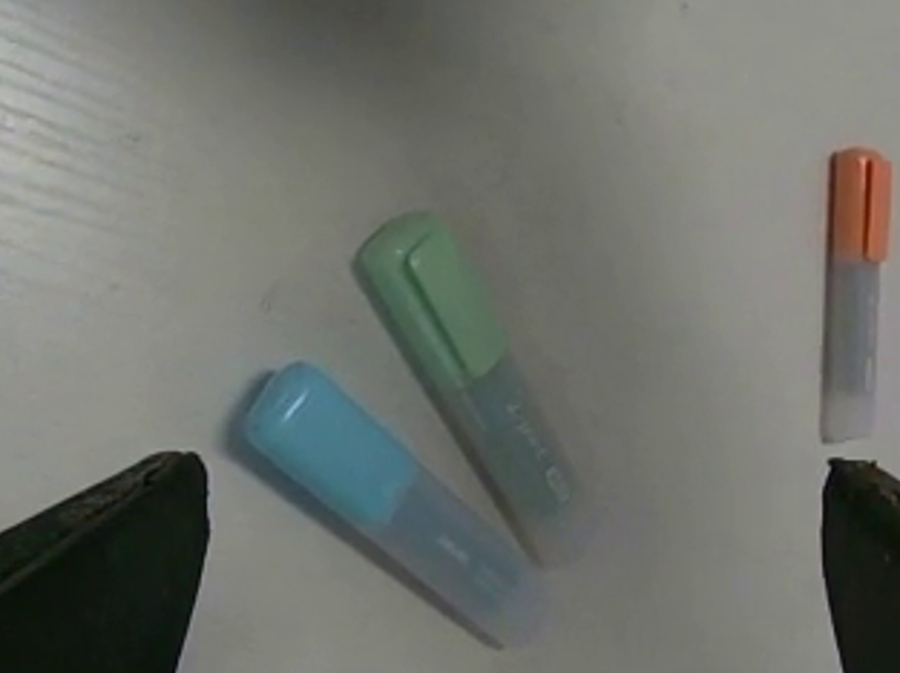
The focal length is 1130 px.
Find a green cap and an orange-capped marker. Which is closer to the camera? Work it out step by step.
Green cap: at (432, 300), depth ≈ 29.1 cm
Orange-capped marker: at (861, 171), depth ≈ 44.9 cm
Compare the depths: 29.1 < 44.9
Closer: green cap
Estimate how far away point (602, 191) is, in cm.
35.7
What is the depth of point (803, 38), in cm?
43.6
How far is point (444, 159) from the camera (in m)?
0.310
